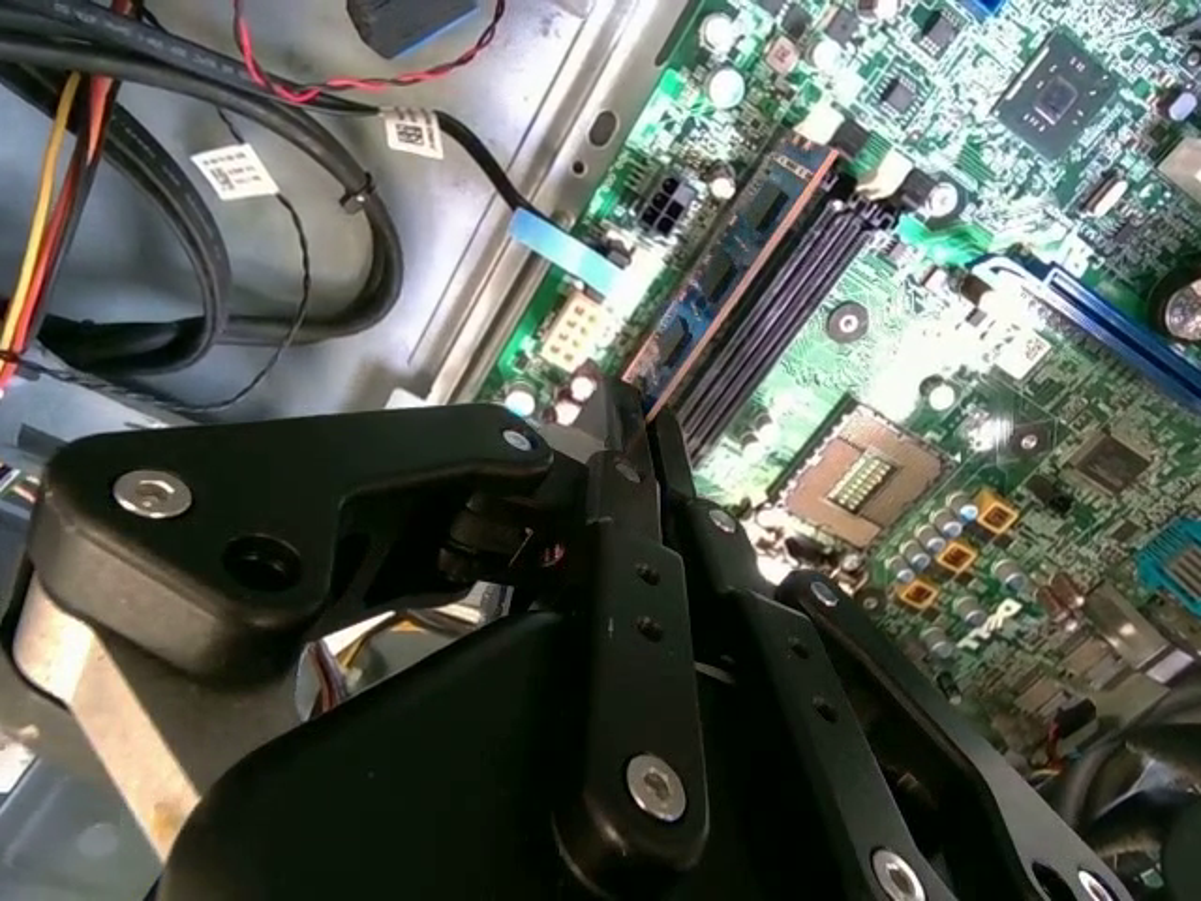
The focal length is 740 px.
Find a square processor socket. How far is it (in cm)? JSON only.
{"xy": [869, 470], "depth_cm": 23.4}
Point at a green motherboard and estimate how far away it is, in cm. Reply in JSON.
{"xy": [935, 442], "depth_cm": 23.1}
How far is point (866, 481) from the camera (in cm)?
23.6
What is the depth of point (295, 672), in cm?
7.1
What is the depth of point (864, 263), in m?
0.203
